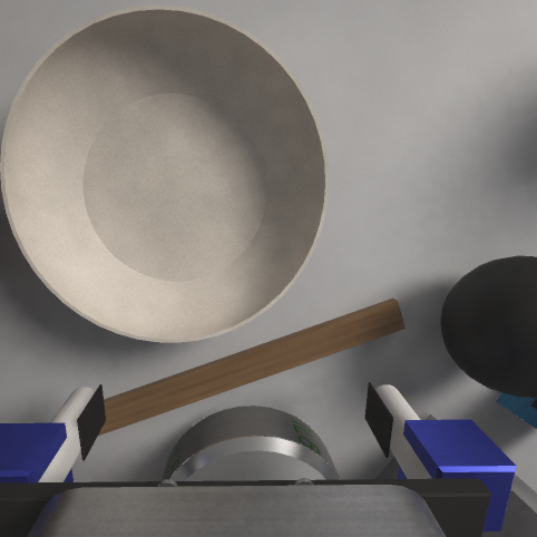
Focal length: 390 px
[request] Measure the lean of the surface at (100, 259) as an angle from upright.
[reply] 63°
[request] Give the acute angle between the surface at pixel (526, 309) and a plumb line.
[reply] 46°
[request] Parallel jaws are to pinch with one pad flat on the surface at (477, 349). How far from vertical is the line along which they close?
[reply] 64°
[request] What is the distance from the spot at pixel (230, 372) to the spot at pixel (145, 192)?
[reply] 8.9 cm
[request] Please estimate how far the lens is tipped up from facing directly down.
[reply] 10°
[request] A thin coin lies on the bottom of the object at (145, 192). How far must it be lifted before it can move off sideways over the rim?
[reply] 2.4 cm
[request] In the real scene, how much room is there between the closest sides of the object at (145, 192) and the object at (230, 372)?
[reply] 2.6 cm
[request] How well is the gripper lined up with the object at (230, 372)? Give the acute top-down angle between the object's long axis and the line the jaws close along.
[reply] 19°
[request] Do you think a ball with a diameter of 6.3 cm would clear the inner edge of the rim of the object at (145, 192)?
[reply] Yes
